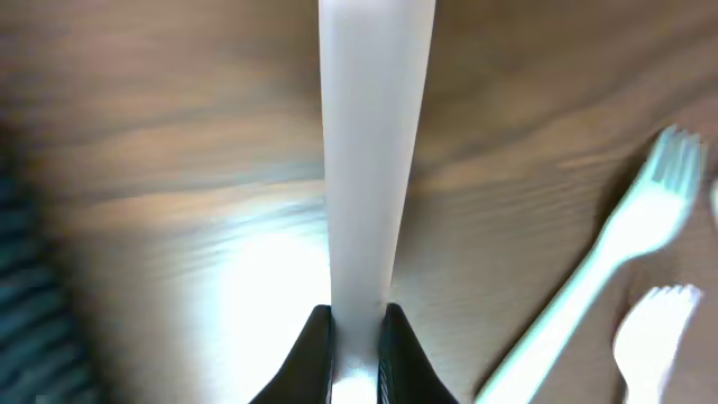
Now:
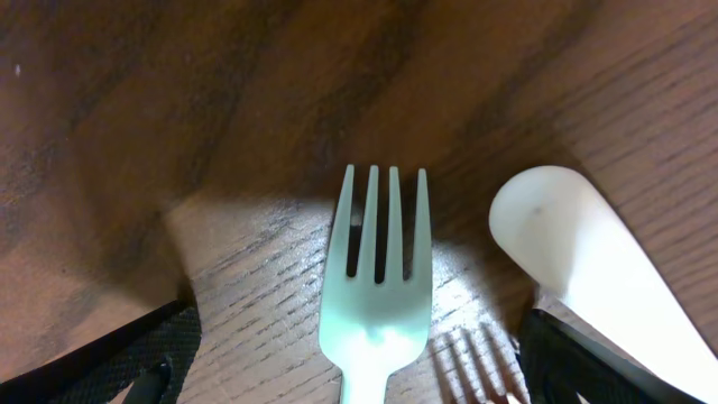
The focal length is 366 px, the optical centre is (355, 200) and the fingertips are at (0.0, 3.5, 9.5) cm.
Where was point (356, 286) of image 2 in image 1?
[658, 186]
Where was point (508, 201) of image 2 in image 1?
out of view
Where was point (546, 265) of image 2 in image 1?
out of view
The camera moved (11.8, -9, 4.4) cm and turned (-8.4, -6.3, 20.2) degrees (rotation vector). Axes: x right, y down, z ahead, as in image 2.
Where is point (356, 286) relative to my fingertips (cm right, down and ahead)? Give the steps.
Same point in image 1: (658, 186)
Lens distortion: small
Corrected for the turn = (658, 186) rotated by (8.4, 6.3, -20.2) degrees = (709, 0)
Disparity in x = 709 − 356 = 353 px
Pixels from centre = 709 − 355 = 354 px
Depth = (focal length × move right − pixels from centre × move ahead) ÷ disparity = (366 × 11.8 − 354 × 4.4) ÷ 353 = (4318.8 − 1557.6) ÷ 353 = 2761.2 ÷ 353 = 7.8 cm
Right of the camera = (x − centre x) × depth ÷ focal length = (356 − 355) × 7.8 ÷ 366 = 0.0 cm
Down from the camera = (y − centre y) × depth ÷ focal length = (286 − 200) × 7.8 ÷ 366 = 1.8 cm
From the fingertips = (right, down, depth) − fingertips = (0.0, 1.8, 7.8) − (0.0, 3.5, 9.5) = (0.0, -1.7, -1.7) cm
Is that point where the fingertips would close? no
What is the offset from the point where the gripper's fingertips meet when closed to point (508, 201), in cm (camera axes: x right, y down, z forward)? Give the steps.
Same point in image 1: out of view, so can't triangulate
Depth by eye ≈ 7.7 cm
Right of the camera = (x − centre x) × depth ÷ focal length = (508 − 355) × 7.7 ÷ 366 = 3.2 cm
Down from the camera = (y − centre y) × depth ÷ focal length = (201 − 200) × 7.7 ÷ 366 = 0.0 cm
From the fingertips = (right, down, depth) − fingertips = (3.2, 0.0, 7.7) − (0.0, 3.5, 9.5) = (3.2, -3.5, -1.8) cm
Is that point where the fingertips would close? no
